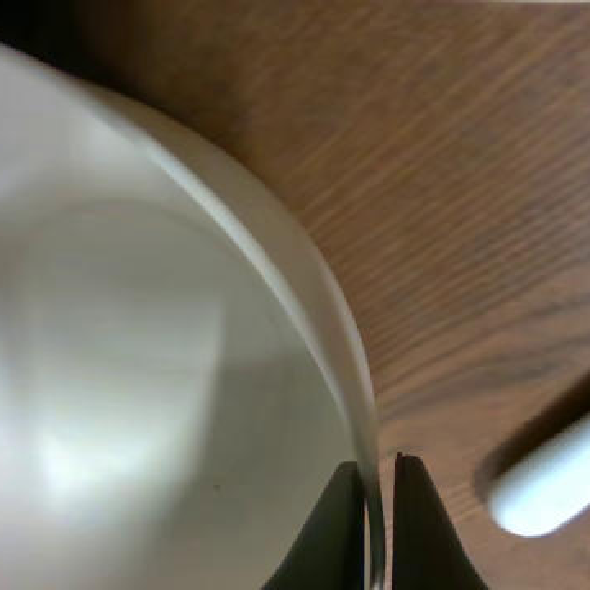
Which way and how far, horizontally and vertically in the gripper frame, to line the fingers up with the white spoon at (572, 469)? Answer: Right: 5.4 cm and down: 2.9 cm.
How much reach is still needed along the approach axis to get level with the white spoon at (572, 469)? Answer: 3.6 cm.
